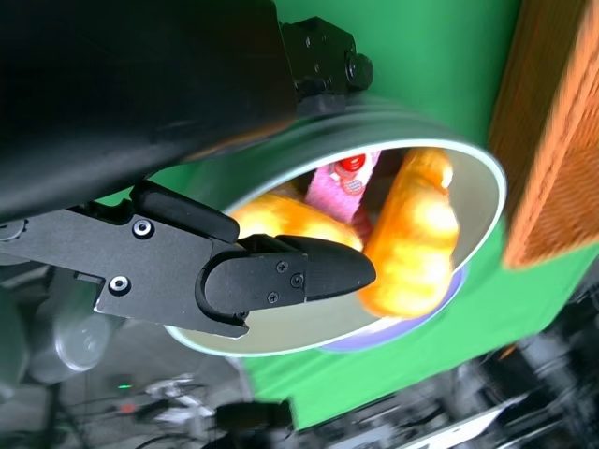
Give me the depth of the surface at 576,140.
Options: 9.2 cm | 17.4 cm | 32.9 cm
32.9 cm
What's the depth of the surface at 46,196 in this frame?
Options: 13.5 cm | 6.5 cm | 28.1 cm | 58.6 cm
6.5 cm
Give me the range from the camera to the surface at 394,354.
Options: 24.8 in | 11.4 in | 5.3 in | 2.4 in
24.8 in
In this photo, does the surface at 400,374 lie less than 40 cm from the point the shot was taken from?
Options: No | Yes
No
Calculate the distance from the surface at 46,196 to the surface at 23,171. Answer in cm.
0.6 cm.
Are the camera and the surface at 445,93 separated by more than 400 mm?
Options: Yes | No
No
